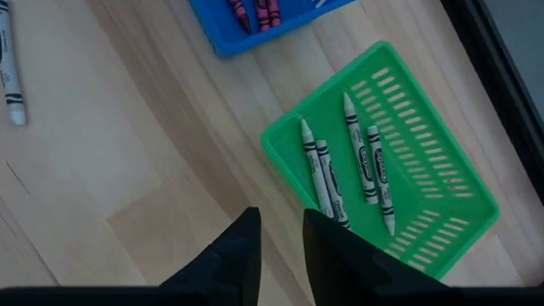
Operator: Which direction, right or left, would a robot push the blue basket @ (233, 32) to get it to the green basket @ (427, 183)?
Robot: right
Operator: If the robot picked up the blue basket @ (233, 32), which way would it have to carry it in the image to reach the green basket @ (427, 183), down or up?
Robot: down
